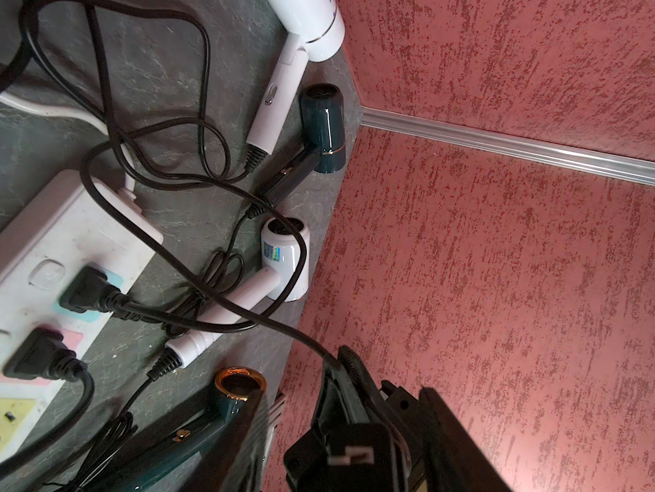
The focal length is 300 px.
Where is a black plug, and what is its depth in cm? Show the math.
Pixel: (43, 357)
Opposite edges: (44, 378), (46, 329)
Apparent size = √((46 − 44)² + (378 − 329)²) = 49 px
Actual size ≈ 2.9 cm
Distance from the camera = focal length × actual size ÷ apparent size = 300 × 2.9 ÷ 49 = 17.8 cm
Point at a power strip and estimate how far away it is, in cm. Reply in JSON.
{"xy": [72, 242], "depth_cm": 18.9}
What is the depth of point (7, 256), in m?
0.167
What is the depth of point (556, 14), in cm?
37.8
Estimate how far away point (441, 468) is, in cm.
7.8
